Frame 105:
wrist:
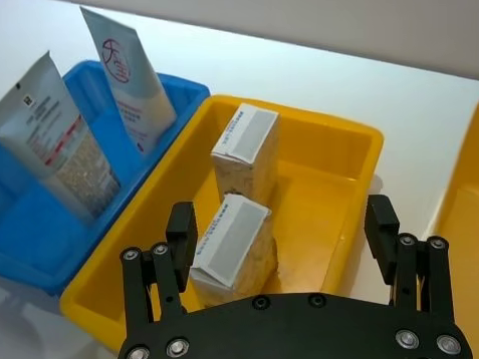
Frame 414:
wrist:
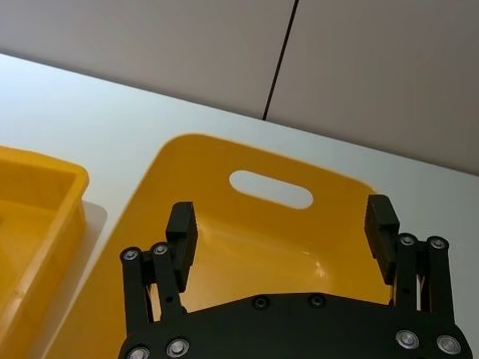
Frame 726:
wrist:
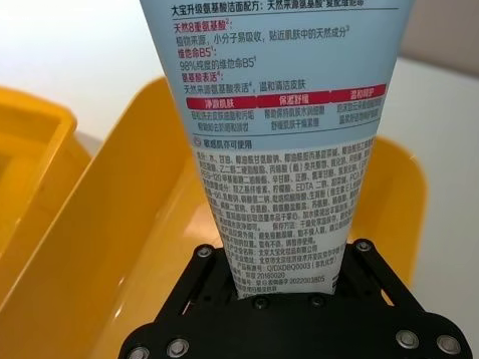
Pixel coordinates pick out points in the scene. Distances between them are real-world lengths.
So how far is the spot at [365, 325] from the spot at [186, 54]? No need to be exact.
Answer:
About 3 inches.
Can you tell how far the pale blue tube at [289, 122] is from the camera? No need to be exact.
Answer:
About 3 inches.
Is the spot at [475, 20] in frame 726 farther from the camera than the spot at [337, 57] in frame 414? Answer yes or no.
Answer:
No.
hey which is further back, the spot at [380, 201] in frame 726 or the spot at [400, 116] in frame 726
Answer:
The spot at [400, 116] in frame 726.
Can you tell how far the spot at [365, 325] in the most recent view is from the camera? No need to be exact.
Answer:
About 4 inches.
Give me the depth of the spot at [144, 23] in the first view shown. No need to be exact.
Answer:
About 25 inches.
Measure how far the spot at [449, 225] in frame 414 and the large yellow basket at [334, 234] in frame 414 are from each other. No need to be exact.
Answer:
About 8 inches.
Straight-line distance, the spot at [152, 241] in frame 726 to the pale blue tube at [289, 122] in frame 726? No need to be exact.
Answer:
About 11 inches.
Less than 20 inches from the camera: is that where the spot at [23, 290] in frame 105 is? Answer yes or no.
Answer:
Yes.
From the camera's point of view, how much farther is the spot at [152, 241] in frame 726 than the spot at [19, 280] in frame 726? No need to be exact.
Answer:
About 5 inches.
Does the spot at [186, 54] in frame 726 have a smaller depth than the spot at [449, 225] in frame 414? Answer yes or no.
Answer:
Yes.
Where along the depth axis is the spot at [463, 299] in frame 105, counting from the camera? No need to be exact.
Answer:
About 12 inches.
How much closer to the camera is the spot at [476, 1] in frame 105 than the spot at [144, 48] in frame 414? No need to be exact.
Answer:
3 inches.
